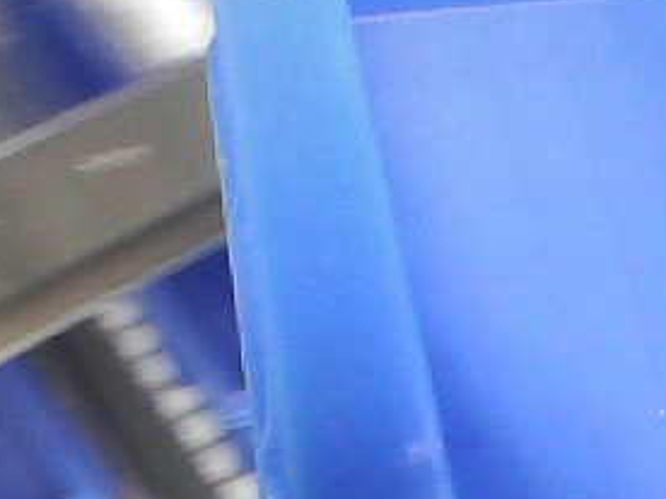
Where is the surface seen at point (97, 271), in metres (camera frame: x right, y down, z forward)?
(-0.084, 0.008, 0.438)

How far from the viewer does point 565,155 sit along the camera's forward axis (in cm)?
32.5

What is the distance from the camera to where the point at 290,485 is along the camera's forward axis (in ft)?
0.40

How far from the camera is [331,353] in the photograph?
130 mm

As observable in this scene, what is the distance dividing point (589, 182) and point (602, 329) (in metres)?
0.04

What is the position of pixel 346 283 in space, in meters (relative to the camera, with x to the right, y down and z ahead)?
(0.001, 0.004, 0.135)

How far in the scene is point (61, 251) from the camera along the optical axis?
0.42 meters

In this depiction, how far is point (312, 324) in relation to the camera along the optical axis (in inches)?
5.20

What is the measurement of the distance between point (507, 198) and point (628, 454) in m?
0.08

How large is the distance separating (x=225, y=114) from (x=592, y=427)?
168 millimetres

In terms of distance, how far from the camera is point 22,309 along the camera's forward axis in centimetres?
43.1

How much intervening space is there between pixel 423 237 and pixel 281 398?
189 mm

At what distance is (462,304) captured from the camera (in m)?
0.30

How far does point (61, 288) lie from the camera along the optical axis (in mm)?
434

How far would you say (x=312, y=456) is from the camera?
4.82 inches

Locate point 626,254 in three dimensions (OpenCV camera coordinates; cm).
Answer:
(7.8, 0.1, 31.3)
